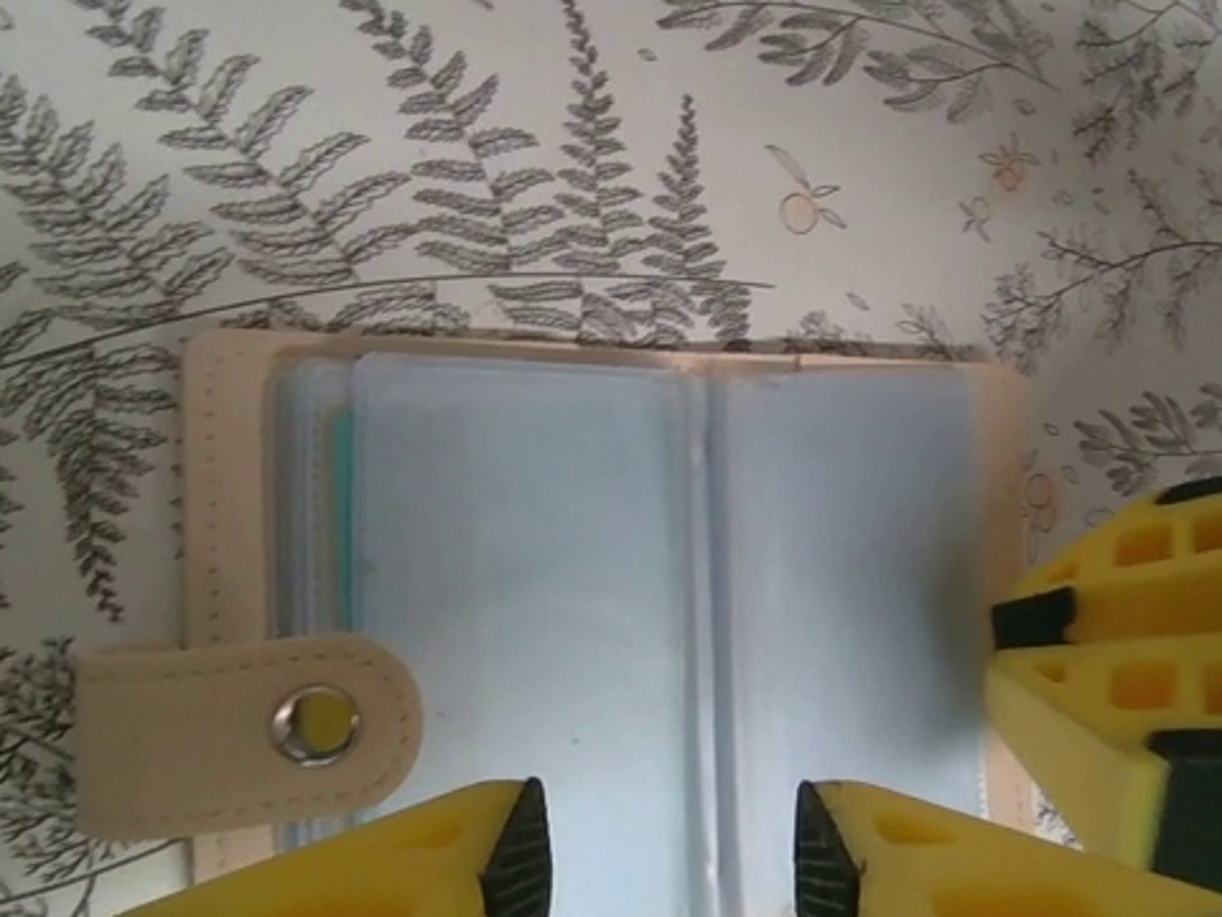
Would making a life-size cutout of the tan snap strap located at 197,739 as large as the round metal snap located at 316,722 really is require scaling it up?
no
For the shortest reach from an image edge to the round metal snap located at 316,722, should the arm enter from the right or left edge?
left
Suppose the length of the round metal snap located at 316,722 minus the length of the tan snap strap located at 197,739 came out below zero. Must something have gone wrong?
no
